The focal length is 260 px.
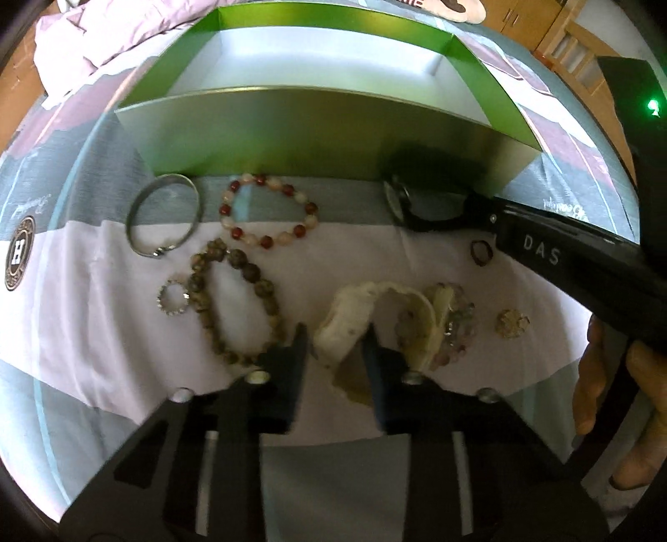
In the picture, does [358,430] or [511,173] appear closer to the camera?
[358,430]

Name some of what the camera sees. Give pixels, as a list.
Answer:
- brown bracelet (234, 292)
- cream bangle (375, 316)
- red-and-cream bracelet (267, 208)

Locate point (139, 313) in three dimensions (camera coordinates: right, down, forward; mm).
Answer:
(-118, 30, 121)

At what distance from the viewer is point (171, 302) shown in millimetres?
128

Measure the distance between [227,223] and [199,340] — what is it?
0.237 feet

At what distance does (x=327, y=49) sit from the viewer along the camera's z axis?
220mm

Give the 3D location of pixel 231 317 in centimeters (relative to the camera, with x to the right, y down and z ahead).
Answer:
(-5.7, 2.9, 13.2)

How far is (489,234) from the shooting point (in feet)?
0.585

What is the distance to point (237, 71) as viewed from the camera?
0.201 m

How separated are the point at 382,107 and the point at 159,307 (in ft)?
0.546

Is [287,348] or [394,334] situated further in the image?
[394,334]

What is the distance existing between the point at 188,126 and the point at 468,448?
0.612 feet

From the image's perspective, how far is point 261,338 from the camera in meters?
0.131

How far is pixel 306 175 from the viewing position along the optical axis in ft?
0.546

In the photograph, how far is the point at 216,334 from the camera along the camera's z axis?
0.416ft

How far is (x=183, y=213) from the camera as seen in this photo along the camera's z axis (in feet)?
0.481

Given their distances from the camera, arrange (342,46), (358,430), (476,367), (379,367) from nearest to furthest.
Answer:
(379,367)
(358,430)
(476,367)
(342,46)

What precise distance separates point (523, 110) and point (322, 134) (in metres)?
0.420
